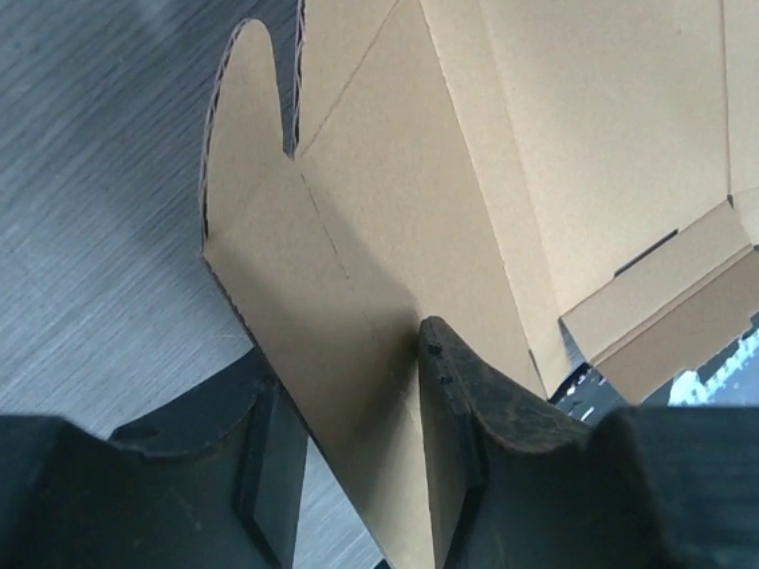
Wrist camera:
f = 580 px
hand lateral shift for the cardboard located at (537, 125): right: 7.5 cm
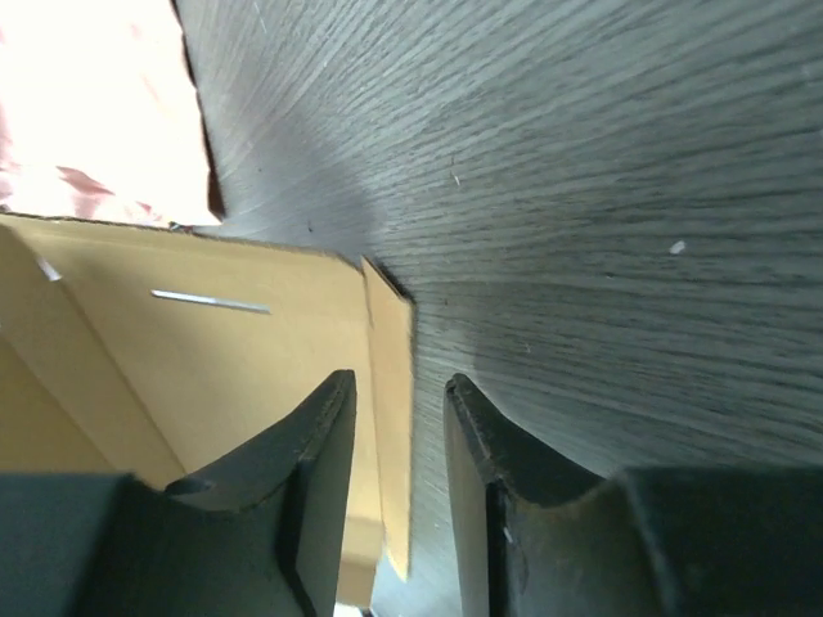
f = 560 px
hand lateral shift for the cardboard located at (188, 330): left: 8.4 cm
